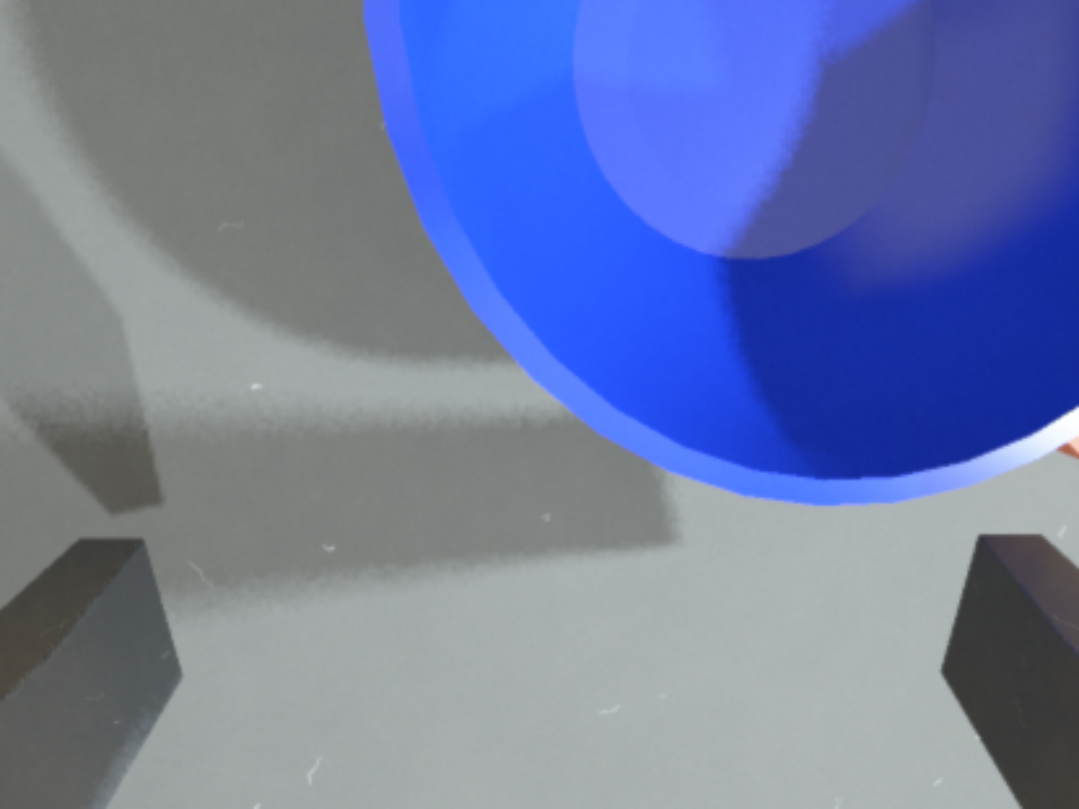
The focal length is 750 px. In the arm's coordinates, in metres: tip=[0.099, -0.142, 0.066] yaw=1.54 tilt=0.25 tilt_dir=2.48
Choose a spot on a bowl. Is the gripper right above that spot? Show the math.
Bowl: at (818, 151)
Going straight down, the gripper lands at: (538, 525)
Gap right in the image ≈ 0.042 m
Gap up in the image ≈ 0.059 m
Image right, in the arm's axes = (cos(yaw), sin(yaw)) = (cos(1.54), sin(1.54)) = (0.031, 1.000)
Image up, in the arm's axes = (-sin(yaw), cos(yaw)) = (-1.000, 0.031)
Move = gap right * image right + gap up * image up = 0.042 * (0.031, 1.000) + 0.059 * (-1.000, 0.031) = (-0.058, 0.044) m
Goal = tip + move = (0.099, -0.142) + (-0.058, 0.044) = (0.041, -0.098) m
Length of the move = sqrt((-0.058)^2 + 0.044^2) = 0.073 m
Lined up (within 0.02 m)? 0.073 >= 0.02, so no
